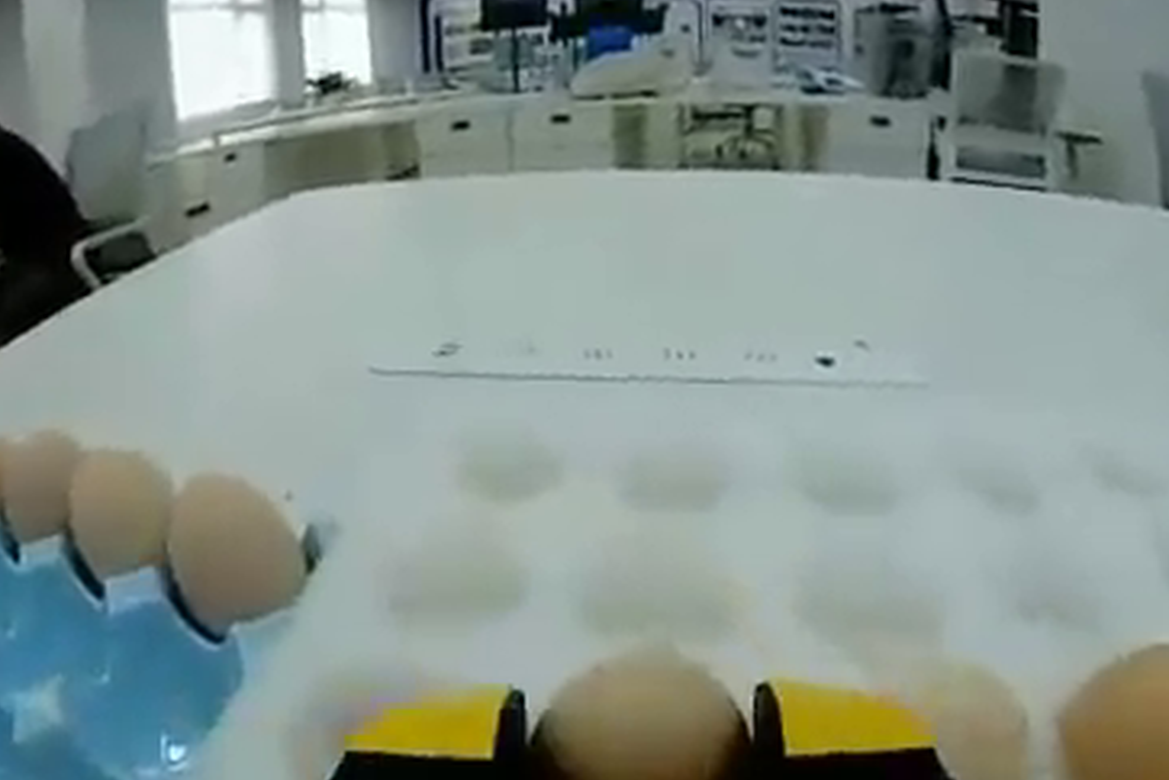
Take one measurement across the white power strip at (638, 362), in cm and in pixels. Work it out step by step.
Actual size ≈ 29.1 cm
Opposite edges: (371, 362), (909, 362)
Size in the image = 909 - 371 = 538 px
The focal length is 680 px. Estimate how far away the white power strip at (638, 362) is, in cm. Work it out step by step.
Distance from the camera = focal length · actual size / size in the image = 680 · 29.1 / 538 = 36.8 cm
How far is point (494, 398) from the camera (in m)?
0.316
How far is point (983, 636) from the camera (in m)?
0.138
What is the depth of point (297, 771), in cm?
10.5
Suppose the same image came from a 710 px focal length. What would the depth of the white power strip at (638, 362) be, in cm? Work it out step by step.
Distance from the camera = focal length · actual size / size in the image = 710 · 29.1 / 538 = 38.4 cm
